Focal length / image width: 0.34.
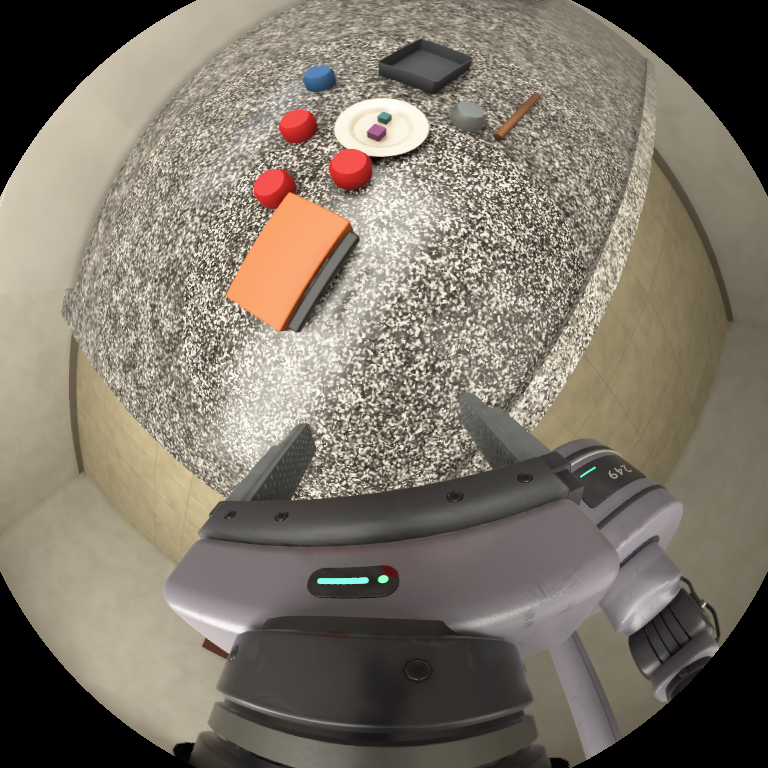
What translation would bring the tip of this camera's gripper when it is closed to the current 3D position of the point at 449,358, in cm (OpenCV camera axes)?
(10.7, -7.1, 23.1)

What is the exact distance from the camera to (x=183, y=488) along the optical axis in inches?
65.74

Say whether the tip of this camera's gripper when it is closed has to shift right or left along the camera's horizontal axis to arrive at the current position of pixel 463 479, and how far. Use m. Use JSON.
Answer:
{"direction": "right", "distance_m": 0.022}

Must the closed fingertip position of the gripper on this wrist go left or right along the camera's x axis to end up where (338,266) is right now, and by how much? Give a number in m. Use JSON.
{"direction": "left", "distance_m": 0.054}

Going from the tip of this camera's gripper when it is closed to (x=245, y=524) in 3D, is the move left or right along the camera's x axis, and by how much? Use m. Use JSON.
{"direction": "left", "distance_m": 0.043}

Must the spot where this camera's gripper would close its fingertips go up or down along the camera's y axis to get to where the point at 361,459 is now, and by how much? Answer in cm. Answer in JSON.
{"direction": "down", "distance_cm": 11.0}

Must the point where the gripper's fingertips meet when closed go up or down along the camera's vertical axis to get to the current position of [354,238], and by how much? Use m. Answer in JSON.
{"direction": "up", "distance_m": 0.199}

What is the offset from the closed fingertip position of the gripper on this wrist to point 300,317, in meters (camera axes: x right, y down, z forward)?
(-0.101, -0.109, 0.107)

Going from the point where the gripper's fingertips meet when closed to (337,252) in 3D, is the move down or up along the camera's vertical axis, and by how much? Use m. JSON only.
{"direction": "up", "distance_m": 0.183}

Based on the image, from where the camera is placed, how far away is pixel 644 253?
3.684 ft

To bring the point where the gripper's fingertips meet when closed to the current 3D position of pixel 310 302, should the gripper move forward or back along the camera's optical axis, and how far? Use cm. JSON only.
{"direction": "forward", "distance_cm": 10.3}

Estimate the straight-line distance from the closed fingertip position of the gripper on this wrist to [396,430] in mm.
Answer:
269

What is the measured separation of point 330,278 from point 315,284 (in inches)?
0.75

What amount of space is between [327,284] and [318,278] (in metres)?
0.01

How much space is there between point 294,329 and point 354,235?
0.13 metres

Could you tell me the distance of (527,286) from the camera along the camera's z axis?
1.247 feet

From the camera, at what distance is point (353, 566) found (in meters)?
0.04

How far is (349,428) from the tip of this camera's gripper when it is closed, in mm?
274

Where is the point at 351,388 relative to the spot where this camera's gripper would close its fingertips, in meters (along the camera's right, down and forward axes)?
(-0.055, -0.022, 0.245)

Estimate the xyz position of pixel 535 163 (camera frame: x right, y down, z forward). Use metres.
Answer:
(0.300, -0.437, 0.312)
